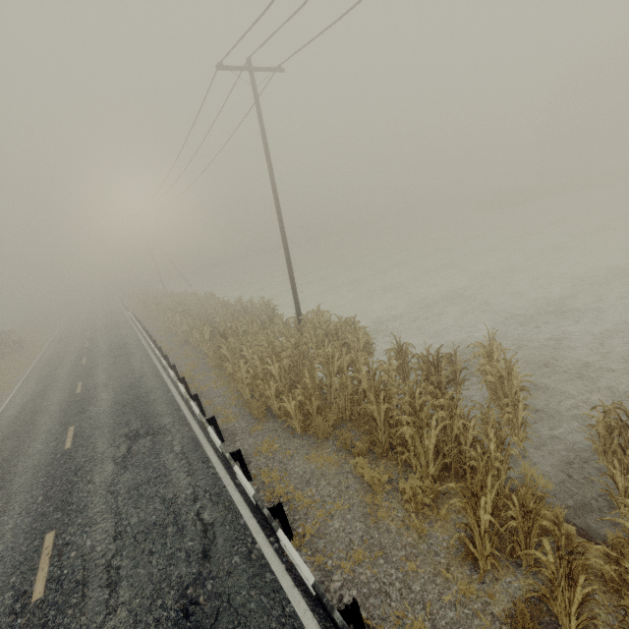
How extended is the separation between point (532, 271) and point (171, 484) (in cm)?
2047

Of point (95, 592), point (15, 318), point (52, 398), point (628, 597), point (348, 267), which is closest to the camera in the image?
point (628, 597)

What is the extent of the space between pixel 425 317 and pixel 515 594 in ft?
38.8

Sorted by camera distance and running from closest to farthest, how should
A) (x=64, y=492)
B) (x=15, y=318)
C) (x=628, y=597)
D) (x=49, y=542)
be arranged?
(x=628, y=597) < (x=49, y=542) < (x=64, y=492) < (x=15, y=318)

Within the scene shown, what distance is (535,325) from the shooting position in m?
11.8

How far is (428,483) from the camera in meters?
5.78

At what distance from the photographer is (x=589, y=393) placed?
7918mm

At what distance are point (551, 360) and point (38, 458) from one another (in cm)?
1666

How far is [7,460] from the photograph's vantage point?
35.4ft

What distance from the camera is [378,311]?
18.1 meters

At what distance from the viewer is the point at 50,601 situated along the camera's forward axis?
18.3 ft

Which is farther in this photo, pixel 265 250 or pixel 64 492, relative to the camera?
pixel 265 250

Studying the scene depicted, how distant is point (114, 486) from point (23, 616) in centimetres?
281

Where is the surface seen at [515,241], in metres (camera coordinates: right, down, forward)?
(17.45, -6.36, 27.31)

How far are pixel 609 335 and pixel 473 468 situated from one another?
7.73 meters

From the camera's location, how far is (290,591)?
491 cm

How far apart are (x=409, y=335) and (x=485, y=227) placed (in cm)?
3031

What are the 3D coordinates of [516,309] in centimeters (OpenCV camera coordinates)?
(880, -24, 1370)

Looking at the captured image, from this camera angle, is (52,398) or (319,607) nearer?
(319,607)

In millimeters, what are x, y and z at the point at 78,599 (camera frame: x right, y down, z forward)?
(-4134, 4976, 5500)

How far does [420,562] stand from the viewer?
500cm
